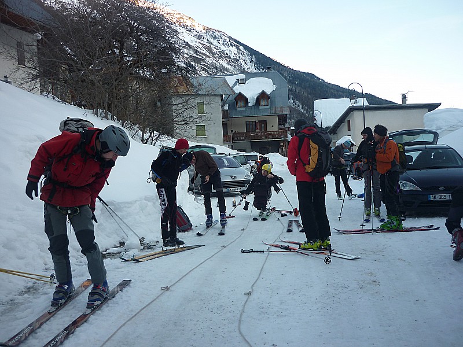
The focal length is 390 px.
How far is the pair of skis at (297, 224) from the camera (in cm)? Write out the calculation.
Edges: (286, 230), (304, 230)
Physical size ≈ 38.4 cm
Apparent size = 304 - 286 = 18 px
Depth = focal length · physical size / apparent size = 390 · 38.4 / 18 = 832.0 cm
